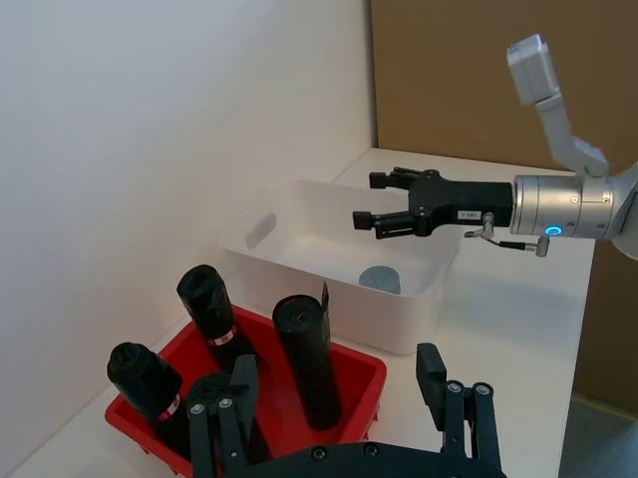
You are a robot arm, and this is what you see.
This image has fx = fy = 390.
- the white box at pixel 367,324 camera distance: 460 mm
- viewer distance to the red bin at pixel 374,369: 392 mm
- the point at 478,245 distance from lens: 642 mm
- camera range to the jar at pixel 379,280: 474 mm
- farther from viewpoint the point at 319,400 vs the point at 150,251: the point at 150,251
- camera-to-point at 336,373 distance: 428 mm
